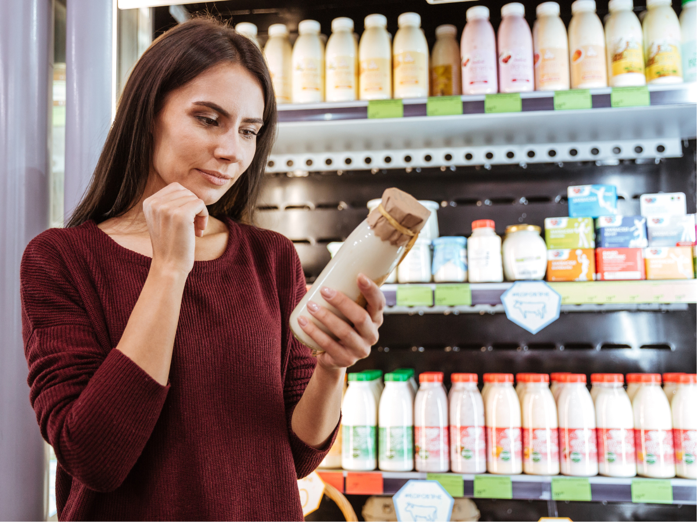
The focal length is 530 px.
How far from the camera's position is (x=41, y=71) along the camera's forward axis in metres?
1.28

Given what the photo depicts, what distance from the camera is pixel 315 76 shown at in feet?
5.42

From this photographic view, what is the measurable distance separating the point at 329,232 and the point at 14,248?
3.30ft

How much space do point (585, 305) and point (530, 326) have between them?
0.49 m

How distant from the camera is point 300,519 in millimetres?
833

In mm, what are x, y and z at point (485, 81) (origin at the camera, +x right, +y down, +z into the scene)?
(400, -526, 1555)

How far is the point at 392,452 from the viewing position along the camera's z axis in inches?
59.1

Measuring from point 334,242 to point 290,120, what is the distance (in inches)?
20.9

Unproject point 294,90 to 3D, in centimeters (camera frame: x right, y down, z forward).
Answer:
(-17, -53, 166)

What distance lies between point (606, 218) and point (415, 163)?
0.66 m

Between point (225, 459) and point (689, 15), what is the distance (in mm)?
1774

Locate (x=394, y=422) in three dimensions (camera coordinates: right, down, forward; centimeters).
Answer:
(13, 46, 153)

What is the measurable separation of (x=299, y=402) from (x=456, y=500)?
1079mm

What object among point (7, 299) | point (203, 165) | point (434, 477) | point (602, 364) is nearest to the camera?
point (203, 165)

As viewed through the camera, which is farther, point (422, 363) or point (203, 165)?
point (422, 363)

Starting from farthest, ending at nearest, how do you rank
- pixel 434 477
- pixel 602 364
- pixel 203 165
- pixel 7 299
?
pixel 602 364
pixel 434 477
pixel 7 299
pixel 203 165

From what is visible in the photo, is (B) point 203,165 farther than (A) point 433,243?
No

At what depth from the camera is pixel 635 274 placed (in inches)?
57.9

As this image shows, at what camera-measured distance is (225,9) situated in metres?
1.94

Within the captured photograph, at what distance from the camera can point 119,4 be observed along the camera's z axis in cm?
133

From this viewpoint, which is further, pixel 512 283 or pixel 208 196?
pixel 512 283

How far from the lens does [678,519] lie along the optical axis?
5.60 feet

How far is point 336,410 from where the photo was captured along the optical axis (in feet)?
2.87
